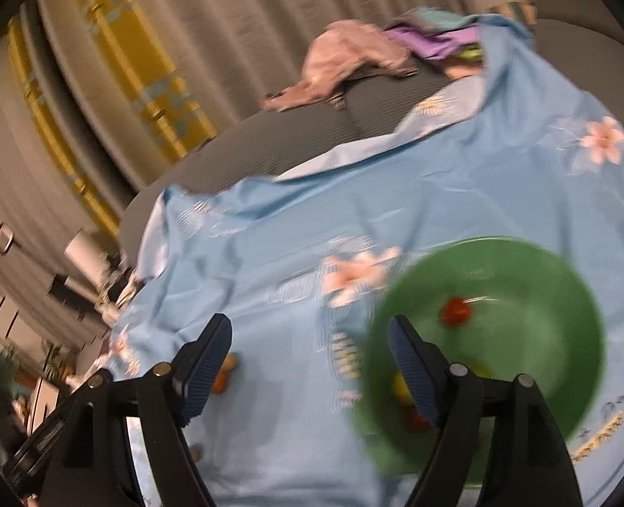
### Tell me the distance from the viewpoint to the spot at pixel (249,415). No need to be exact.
about 253 millimetres

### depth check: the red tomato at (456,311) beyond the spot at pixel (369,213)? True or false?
false

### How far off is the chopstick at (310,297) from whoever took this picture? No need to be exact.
no chopstick in this image

